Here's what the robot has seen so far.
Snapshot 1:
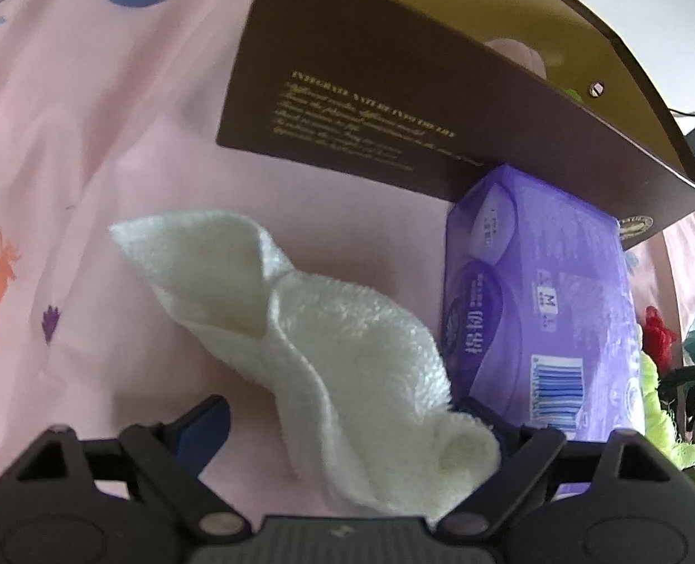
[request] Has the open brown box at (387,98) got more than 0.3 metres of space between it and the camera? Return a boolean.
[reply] False
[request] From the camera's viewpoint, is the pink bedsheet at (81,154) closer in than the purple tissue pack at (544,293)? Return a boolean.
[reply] False
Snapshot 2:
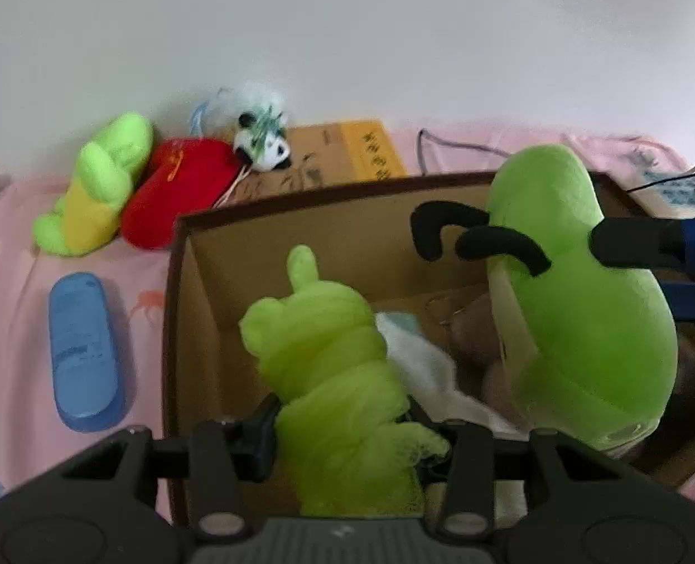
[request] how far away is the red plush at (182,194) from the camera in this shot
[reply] About 0.366 metres
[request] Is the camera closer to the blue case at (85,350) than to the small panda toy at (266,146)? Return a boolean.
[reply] True
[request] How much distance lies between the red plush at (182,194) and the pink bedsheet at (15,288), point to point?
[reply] About 0.211 metres
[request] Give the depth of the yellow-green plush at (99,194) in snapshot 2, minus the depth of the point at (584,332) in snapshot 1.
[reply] 0.173 metres
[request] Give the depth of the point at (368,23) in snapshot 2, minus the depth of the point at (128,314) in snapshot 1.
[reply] 0.271 metres
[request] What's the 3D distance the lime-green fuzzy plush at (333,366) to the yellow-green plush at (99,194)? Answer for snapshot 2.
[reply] About 0.327 metres
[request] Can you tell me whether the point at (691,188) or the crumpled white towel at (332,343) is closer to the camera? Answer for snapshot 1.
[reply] The crumpled white towel at (332,343)
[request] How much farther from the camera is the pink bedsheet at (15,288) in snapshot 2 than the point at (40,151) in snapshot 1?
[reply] 0.146 metres
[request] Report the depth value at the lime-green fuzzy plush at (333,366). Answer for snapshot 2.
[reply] About 0.127 metres
